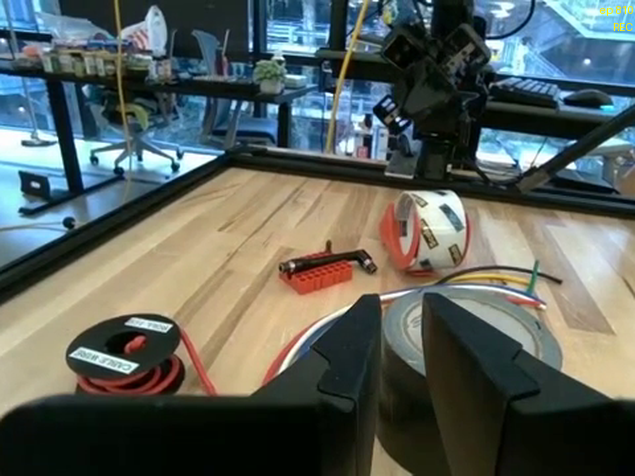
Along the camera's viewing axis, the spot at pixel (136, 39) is 3.06 meters out.
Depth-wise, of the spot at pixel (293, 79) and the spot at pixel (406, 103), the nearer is the spot at pixel (406, 103).
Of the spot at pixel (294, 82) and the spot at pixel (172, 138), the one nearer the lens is the spot at pixel (294, 82).
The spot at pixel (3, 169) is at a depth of 3.33 meters.
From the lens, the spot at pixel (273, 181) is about 0.74 meters away.
